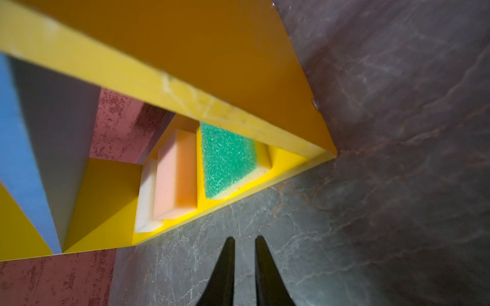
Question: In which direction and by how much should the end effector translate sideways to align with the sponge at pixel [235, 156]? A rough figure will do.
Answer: 3 millimetres to the left

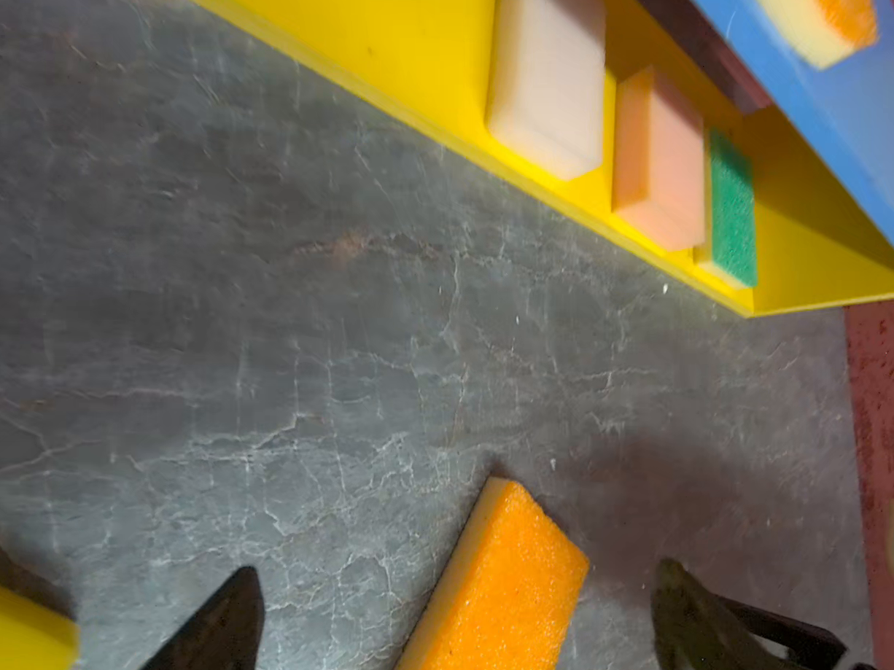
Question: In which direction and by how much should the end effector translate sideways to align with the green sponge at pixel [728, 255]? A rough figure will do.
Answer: 222 millimetres to the right

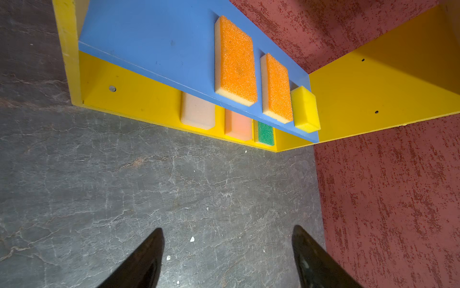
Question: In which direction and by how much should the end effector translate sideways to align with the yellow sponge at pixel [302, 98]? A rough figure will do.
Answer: 169 millimetres to the right

